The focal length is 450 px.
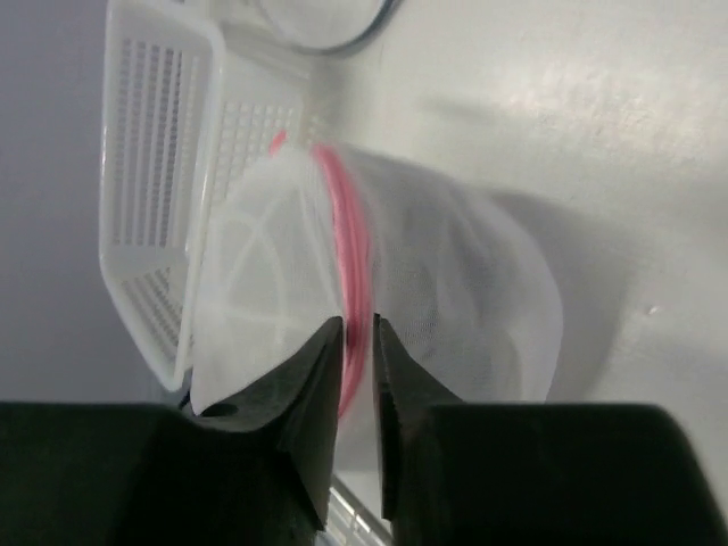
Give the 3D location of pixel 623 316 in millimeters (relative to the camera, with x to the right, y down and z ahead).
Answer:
(135, 25, 239)

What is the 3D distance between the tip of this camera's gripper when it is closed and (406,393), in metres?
0.067

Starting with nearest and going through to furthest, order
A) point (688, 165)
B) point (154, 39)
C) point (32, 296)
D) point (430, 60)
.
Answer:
point (688, 165) → point (430, 60) → point (154, 39) → point (32, 296)

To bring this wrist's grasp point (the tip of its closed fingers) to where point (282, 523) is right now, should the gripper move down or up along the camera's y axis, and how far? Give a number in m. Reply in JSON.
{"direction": "down", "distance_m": 0.022}

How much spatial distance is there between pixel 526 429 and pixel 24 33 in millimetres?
687

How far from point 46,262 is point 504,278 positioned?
25.02 inches

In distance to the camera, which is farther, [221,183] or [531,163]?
[221,183]

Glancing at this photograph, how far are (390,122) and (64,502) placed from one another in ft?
1.106

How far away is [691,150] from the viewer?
0.209 m

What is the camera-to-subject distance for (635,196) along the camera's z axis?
0.228 metres

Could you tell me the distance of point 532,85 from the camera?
10.20 inches

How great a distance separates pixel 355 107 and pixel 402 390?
32.1 centimetres

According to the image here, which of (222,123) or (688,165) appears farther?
(222,123)

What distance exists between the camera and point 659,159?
0.219m

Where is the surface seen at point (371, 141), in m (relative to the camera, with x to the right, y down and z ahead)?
(-0.002, -0.103, 0.355)

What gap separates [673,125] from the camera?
0.698ft

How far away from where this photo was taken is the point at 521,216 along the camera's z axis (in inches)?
10.77

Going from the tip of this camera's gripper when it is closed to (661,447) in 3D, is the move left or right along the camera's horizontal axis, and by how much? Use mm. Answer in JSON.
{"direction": "right", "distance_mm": 26}

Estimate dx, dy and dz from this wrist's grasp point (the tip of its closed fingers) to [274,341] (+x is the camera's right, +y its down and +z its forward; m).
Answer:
(-0.039, 0.014, 0.054)

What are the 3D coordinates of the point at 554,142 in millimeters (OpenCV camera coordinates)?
(104, -73, 254)

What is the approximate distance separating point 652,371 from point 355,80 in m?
0.292

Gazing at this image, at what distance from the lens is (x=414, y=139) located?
32.5cm

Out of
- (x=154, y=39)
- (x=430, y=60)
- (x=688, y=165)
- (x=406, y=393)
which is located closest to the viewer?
(x=406, y=393)

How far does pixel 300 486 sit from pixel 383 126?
0.309m

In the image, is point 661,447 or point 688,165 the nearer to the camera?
point 661,447

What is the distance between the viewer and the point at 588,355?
254 mm

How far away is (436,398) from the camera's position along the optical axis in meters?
0.080
